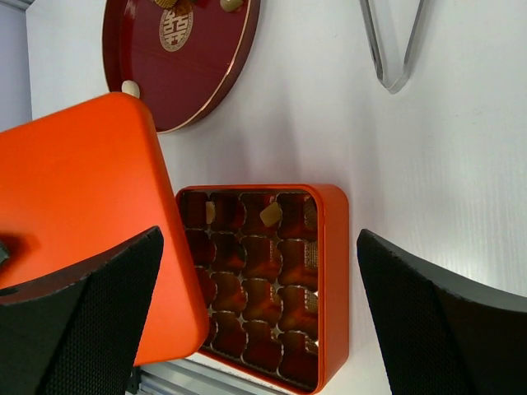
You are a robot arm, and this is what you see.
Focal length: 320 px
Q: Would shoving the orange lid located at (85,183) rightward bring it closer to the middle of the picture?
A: yes
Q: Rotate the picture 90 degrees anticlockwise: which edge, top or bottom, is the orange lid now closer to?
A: bottom
